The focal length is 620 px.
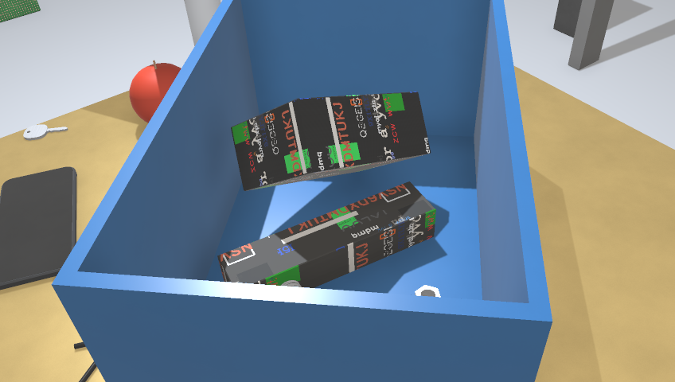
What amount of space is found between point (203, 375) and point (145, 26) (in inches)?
88.82

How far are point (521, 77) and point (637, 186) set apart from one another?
0.720 feet

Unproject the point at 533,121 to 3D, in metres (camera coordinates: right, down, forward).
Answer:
(0.222, -0.079, 0.704)

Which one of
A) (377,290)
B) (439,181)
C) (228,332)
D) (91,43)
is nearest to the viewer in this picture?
(228,332)

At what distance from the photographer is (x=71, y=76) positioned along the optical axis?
2.145m

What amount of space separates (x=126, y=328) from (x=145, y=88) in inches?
15.54

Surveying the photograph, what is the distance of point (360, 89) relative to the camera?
0.662 metres

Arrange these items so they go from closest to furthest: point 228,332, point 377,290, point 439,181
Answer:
point 228,332, point 377,290, point 439,181

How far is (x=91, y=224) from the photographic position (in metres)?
0.367

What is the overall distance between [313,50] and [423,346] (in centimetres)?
39.1

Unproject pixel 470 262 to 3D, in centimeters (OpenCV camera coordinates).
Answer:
(11.8, 6.3, 54.9)

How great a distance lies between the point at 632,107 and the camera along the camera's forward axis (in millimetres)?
1845

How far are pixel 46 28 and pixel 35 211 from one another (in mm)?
2101

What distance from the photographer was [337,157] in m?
0.500

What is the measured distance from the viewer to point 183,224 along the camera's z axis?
0.491 metres

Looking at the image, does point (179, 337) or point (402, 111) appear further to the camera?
point (402, 111)

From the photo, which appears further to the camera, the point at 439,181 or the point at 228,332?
the point at 439,181

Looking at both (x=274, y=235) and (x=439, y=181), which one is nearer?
(x=274, y=235)

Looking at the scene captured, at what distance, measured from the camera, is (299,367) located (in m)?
0.357

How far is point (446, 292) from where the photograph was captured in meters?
0.526

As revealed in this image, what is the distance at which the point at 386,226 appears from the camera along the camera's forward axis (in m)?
0.537

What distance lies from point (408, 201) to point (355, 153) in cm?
7.8

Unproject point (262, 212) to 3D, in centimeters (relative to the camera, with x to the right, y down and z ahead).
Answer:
(-7.4, 2.2, 61.0)
